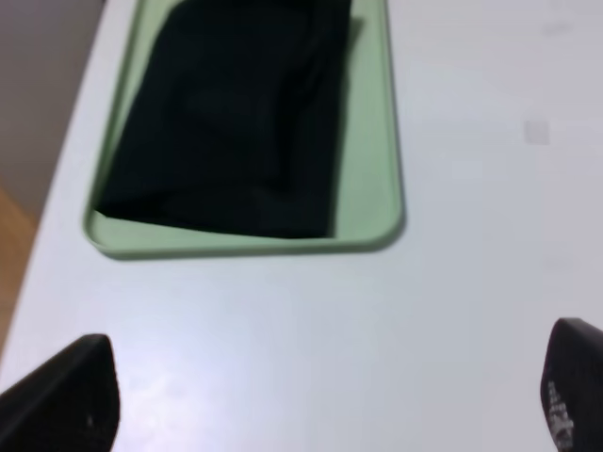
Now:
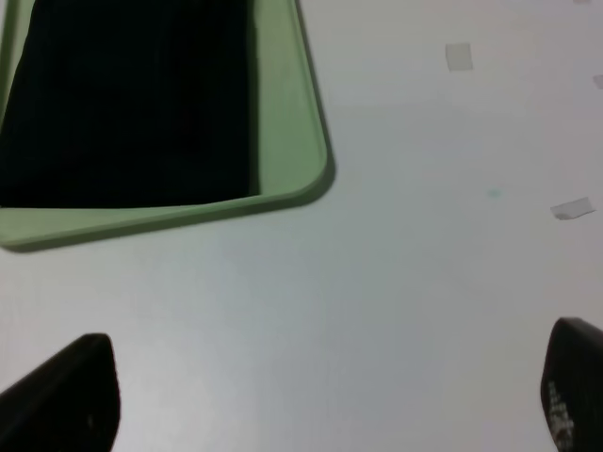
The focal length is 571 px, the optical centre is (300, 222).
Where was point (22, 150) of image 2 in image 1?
[128, 168]
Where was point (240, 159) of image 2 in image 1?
[320, 202]
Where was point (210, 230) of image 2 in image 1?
[286, 263]
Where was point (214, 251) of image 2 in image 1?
[287, 284]
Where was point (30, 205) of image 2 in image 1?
[129, 219]
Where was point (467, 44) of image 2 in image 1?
[546, 119]
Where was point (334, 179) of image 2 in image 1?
[405, 229]
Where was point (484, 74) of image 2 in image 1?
[559, 150]
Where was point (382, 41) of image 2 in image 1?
[465, 106]
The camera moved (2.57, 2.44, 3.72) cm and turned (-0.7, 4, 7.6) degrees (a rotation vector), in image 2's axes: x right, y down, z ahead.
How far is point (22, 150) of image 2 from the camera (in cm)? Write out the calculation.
Same point in image 1: (128, 168)
Lens distortion: small
Corrected for the turn = (128, 168) rotated by (0.7, -4, -7.6) degrees = (77, 186)
Shift in x = 77 - 22 = 55 px
Pixels from centre = 77 - 300 = -223 px
Depth = (focal length × move right - pixels from centre × move ahead) / shift = (571 × 2.57 - (-223) × 3.72) / 55 = (1467.47 - (-829.56)) / 55 = 2297.03 / 55 = 41.8 cm
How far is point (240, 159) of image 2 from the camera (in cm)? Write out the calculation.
Same point in image 1: (320, 202)
Lens distortion: small
Corrected for the turn = (320, 202) rotated by (0.7, -4, -7.6) degrees = (277, 195)
Shift in x = 277 - 240 = 37 px
Pixels from centre = 277 - 300 = -23 px
Depth = (focal length × move right - pixels from centre × move ahead) / shift = (571 × 2.57 - (-23) × 3.72) / 37 = (1467.47 - (-85.56)) / 37 = 1553.03 / 37 = 42.0 cm
